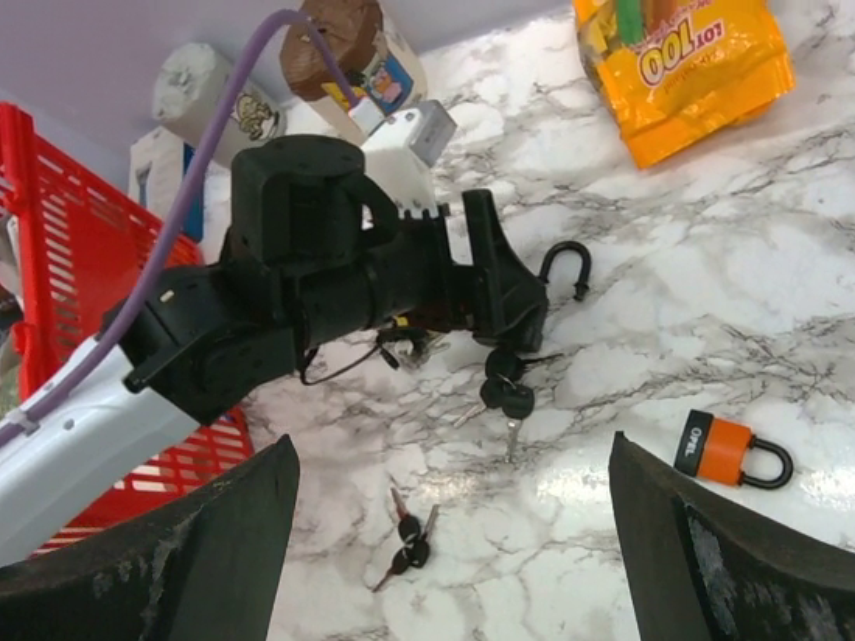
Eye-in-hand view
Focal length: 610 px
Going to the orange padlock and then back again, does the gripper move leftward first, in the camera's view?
No.

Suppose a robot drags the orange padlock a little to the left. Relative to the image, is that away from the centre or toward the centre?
Toward the centre.

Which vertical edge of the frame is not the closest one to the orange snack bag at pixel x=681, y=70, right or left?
Left.

